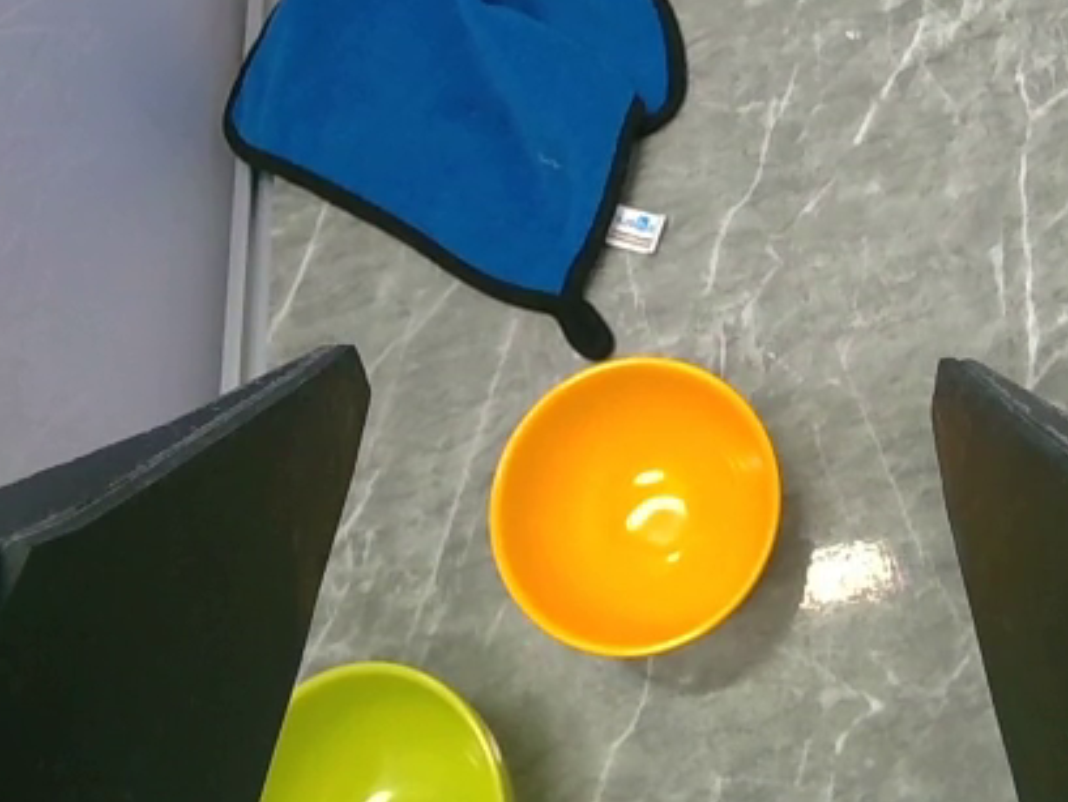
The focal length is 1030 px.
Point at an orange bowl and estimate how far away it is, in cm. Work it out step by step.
Location: (633, 515)
Edges: (634, 359), (634, 654)
Span in the image = 654 - 359 = 295 px
Actual span ~ 11.0 cm
Depth = focal length * actual span / span in the image = 1030 * 11.0 / 295 = 38.4 cm
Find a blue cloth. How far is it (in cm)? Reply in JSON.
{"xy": [460, 71], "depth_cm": 55.9}
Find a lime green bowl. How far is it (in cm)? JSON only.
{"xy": [385, 782], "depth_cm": 38.9}
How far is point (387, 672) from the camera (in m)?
0.371
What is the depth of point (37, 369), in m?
0.430
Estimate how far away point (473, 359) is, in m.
0.488
